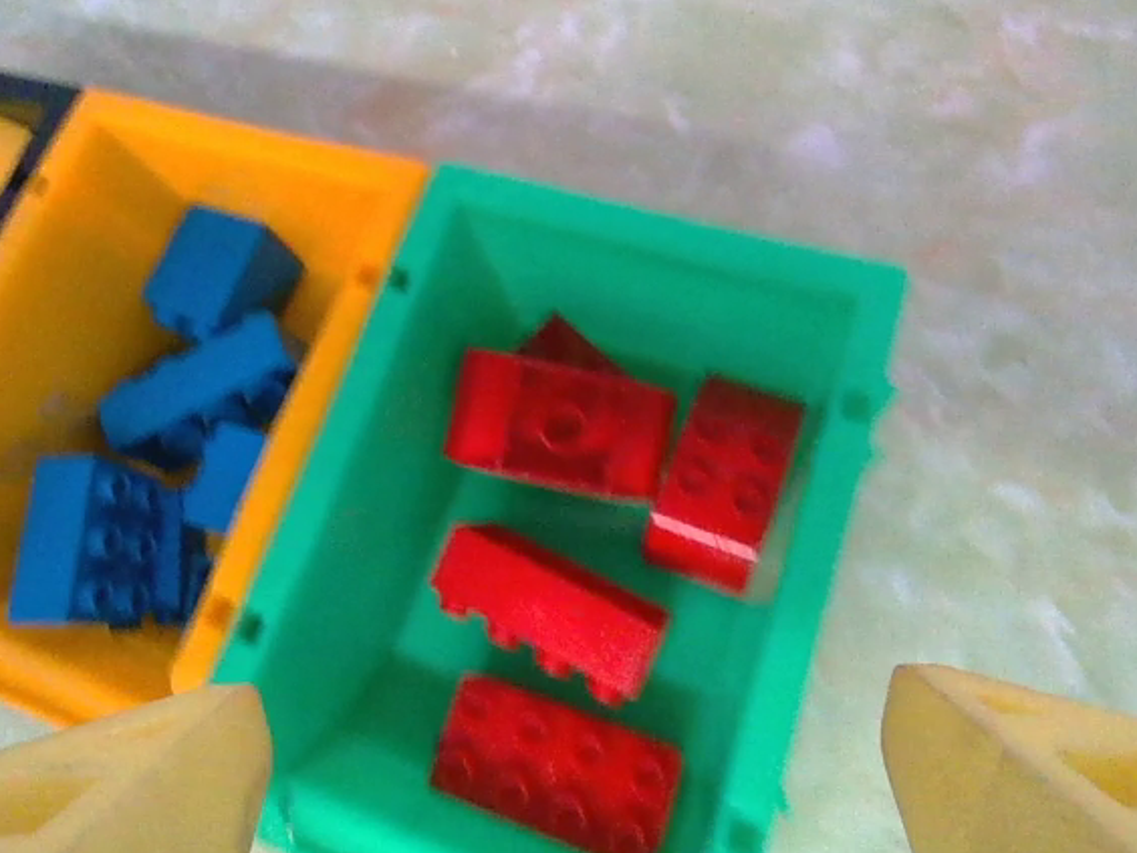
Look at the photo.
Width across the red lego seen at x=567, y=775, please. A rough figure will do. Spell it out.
three centimetres
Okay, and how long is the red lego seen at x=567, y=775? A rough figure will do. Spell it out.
six centimetres
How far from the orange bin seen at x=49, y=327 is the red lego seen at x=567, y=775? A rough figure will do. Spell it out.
twenty centimetres
